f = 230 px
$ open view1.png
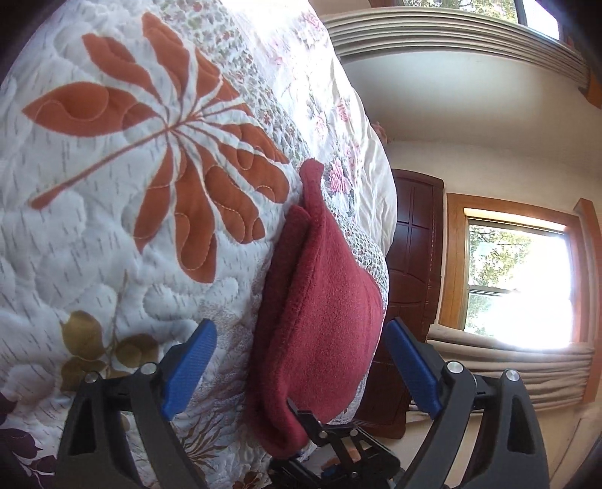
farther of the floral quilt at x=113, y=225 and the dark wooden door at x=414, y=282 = dark wooden door
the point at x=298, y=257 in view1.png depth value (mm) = 183
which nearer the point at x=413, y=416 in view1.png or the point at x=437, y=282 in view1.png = point at x=413, y=416 in view1.png
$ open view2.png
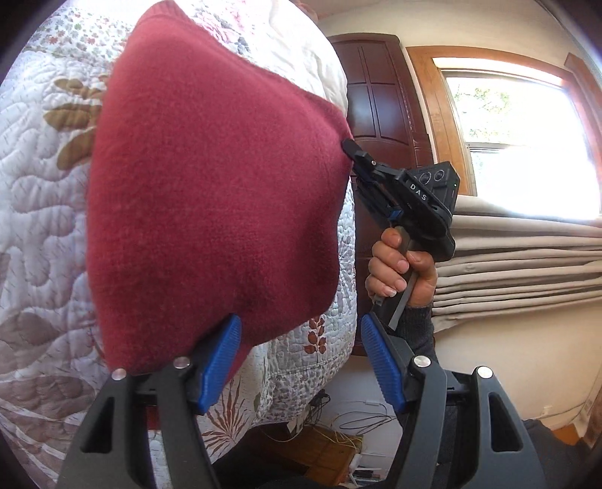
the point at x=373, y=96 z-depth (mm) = 932
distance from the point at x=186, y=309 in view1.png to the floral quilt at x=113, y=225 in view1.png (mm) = 62
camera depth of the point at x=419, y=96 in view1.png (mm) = 1320
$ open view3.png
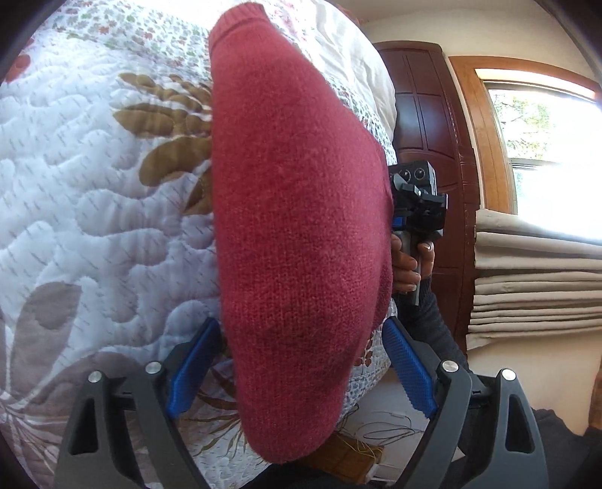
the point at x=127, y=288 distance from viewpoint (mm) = 78
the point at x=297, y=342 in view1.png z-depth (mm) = 174
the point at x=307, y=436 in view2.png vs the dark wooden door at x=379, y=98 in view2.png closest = dark wooden door at x=379, y=98 in view2.png
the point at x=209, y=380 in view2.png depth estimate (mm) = 68
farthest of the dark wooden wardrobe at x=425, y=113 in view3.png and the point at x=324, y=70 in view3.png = dark wooden wardrobe at x=425, y=113 in view3.png
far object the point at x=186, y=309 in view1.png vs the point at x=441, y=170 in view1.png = point at x=441, y=170 in view1.png
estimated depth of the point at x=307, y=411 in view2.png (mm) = 1095
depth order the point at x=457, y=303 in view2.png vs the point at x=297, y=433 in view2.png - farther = point at x=297, y=433 in view2.png
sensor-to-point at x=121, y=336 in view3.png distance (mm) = 74
